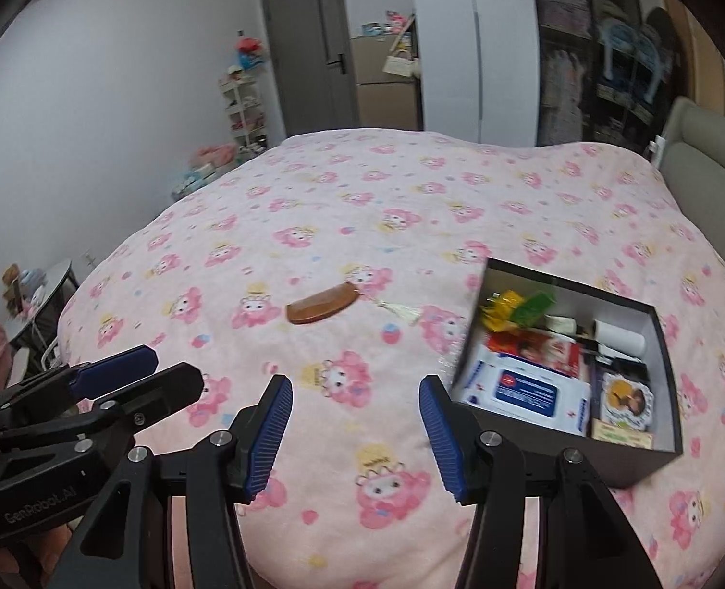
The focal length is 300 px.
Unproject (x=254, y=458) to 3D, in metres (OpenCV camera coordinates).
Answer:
(-0.030, 0.046, 0.070)

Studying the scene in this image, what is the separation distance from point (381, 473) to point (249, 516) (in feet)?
0.517

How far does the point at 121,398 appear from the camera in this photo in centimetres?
7.9

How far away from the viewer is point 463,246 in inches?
22.10

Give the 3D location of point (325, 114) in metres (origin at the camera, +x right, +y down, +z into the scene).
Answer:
(-0.340, -1.728, 2.444)

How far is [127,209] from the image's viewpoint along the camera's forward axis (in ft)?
5.171

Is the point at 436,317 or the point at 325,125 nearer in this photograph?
the point at 436,317

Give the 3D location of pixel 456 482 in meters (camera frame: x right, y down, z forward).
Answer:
(0.026, 0.051, 0.066)

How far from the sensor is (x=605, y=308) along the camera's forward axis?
1.066 ft

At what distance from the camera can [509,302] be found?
13.55 inches

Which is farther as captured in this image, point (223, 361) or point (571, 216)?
point (571, 216)

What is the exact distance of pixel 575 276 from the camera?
46.8 centimetres

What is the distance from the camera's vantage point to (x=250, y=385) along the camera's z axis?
0.371 m

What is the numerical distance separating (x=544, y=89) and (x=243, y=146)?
93.75 inches

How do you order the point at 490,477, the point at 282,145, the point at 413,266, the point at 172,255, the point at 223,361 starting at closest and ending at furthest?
the point at 490,477
the point at 223,361
the point at 413,266
the point at 172,255
the point at 282,145

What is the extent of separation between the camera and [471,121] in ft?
5.332

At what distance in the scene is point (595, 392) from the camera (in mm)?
275

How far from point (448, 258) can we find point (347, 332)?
24.2 cm

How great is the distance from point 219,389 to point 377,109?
216.4 cm

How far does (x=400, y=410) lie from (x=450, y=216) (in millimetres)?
468

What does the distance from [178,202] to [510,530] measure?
1.205 metres

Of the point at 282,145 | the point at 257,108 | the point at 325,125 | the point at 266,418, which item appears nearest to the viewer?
the point at 266,418

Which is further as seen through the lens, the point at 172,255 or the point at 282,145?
the point at 282,145
